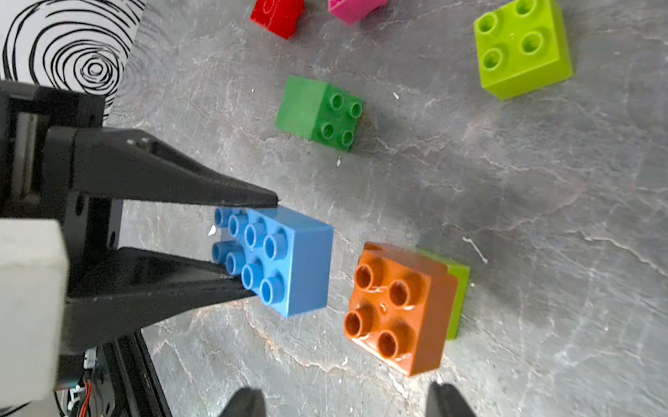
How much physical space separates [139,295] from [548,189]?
166mm

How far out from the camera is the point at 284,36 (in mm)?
304

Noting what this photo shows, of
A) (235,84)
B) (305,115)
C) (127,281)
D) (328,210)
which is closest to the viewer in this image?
(127,281)

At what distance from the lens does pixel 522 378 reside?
17.2 centimetres

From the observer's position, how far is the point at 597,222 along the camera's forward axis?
0.517ft

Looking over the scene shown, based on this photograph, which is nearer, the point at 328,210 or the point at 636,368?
the point at 636,368

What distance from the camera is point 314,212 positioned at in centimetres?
27.1

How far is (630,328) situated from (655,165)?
5.4 cm

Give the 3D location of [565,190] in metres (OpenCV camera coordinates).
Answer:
(0.093, -0.007, 0.166)

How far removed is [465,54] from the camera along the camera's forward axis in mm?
205

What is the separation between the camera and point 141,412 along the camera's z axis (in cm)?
39.8

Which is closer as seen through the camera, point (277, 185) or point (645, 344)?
point (645, 344)

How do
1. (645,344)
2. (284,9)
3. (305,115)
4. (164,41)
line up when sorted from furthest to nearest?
1. (164,41)
2. (284,9)
3. (305,115)
4. (645,344)

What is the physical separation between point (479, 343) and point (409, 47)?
0.147 meters

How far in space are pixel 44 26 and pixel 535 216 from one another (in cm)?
67.9

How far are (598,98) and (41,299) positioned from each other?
189mm

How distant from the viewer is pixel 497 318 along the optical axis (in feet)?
0.595

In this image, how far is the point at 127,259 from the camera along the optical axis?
0.659 ft

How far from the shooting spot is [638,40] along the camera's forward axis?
15.2 cm

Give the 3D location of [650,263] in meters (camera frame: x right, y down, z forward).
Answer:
(0.109, 0.017, 0.145)

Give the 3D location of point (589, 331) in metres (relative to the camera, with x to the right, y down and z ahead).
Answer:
(0.094, 0.041, 0.157)

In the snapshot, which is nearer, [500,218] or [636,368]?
[636,368]

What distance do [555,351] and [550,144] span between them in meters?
0.076
